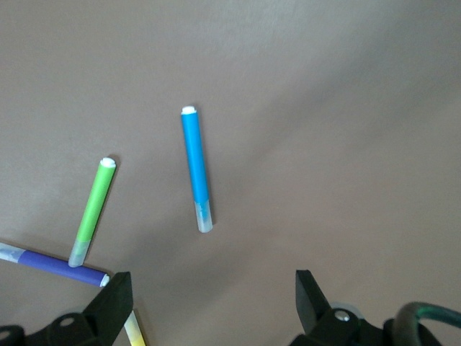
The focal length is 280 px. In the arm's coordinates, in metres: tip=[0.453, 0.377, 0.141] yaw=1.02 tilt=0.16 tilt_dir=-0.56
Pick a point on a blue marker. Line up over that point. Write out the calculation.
Blue marker: at (189, 115)
Going straight down, the gripper lands at: (220, 192)
Gap right in the image ≈ -0.027 m
Gap up in the image ≈ 0.083 m
Image right, in the arm's axes = (cos(yaw), sin(yaw)) = (cos(1.02), sin(1.02)) = (0.523, 0.852)
Image up, in the arm's axes = (-sin(yaw), cos(yaw)) = (-0.852, 0.523)
Move = gap right × image right + gap up × image up = -0.027 × (0.523, 0.852) + 0.083 × (-0.852, 0.523) = (-0.085, 0.020) m
Goal = tip + move = (0.453, 0.377) + (-0.085, 0.020) = (0.368, 0.397) m
Distance to move = √((-0.085)² + 0.020²) = 0.087 m
Lined up to begin with (within 0.02 m)? 0.087 ≥ 0.02, so no
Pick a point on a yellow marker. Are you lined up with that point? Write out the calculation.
Yellow marker: at (132, 327)
Going straight down, the gripper lands at: (220, 192)
Gap right in the image ≈ -0.112 m
Gap up in the image ≈ -0.171 m
Image right, in the arm's axes = (cos(yaw), sin(yaw)) = (cos(1.02), sin(1.02)) = (0.523, 0.852)
Image up, in the arm's axes = (-sin(yaw), cos(yaw)) = (-0.852, 0.523)
Move = gap right × image right + gap up × image up = -0.112 × (0.523, 0.852) + (-0.171) × (-0.852, 0.523) = (0.087, -0.185) m
Goal = tip + move = (0.453, 0.377) + (0.087, -0.185) = (0.540, 0.192) m
Distance to move = √(0.087² + (-0.185)²) = 0.204 m
Lined up (within 0.02 m)? 0.204 ≥ 0.02, so no
